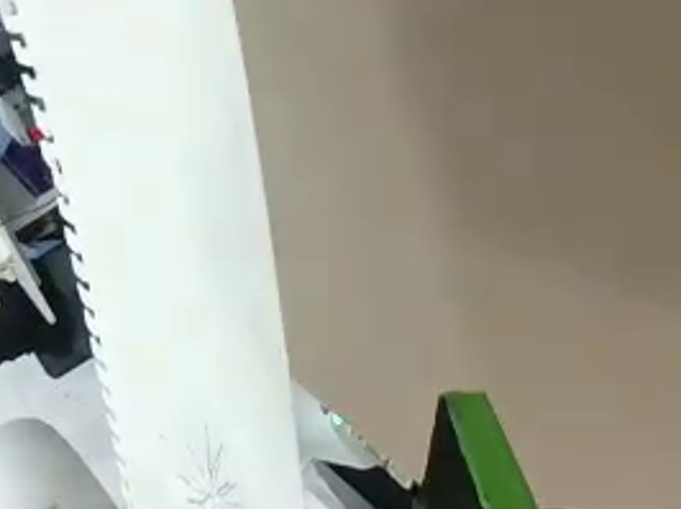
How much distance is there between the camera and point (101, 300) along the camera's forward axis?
0.759 ft

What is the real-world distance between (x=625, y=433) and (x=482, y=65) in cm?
14.8

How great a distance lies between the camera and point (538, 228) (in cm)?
30.2

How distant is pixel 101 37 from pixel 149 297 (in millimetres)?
60

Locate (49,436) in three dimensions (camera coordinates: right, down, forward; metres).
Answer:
(-0.257, 0.165, 0.797)

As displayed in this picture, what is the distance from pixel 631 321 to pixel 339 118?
0.480 ft

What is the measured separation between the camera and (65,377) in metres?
3.316

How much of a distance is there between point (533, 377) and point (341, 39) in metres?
0.151

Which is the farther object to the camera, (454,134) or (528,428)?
(528,428)

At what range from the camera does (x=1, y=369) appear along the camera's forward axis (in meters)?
3.355

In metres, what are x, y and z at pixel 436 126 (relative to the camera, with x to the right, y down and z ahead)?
(0.033, -0.043, 0.316)

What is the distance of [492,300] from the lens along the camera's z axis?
1.166 feet

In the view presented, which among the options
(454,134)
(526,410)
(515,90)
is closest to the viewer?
(515,90)

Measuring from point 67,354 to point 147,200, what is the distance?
3.177 meters

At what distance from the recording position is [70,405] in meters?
3.275

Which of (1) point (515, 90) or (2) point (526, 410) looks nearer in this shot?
(1) point (515, 90)

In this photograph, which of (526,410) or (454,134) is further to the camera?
(526,410)

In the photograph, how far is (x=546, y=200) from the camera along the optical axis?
289 millimetres

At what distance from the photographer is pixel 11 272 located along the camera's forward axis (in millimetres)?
2560

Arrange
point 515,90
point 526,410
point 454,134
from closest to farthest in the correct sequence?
1. point 515,90
2. point 454,134
3. point 526,410

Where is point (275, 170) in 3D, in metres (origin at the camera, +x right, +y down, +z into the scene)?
(-0.032, -0.041, 0.457)

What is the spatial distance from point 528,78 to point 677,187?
2.13 inches

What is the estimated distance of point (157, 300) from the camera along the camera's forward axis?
0.204 metres
